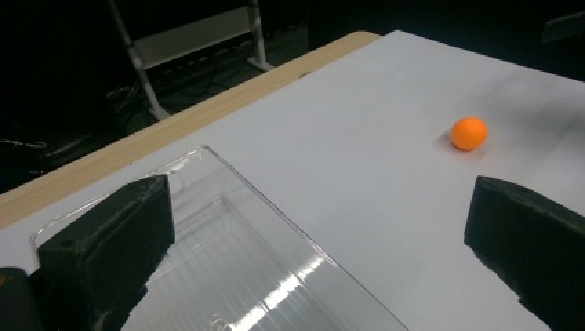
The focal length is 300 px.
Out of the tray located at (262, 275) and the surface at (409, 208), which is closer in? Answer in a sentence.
Between the surface at (409, 208) and the tray located at (262, 275), the nearer to the camera turns out to be the tray located at (262, 275).
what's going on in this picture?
a gripper with two dark fingers is over a white-topped table with a clear plastic tray on the left and an orange ball on the right.
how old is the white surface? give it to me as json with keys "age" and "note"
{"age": null, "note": "can't tell its age from a photo"}
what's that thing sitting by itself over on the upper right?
it's a small orange ball.
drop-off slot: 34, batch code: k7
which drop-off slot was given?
the drop-off slot is 34.
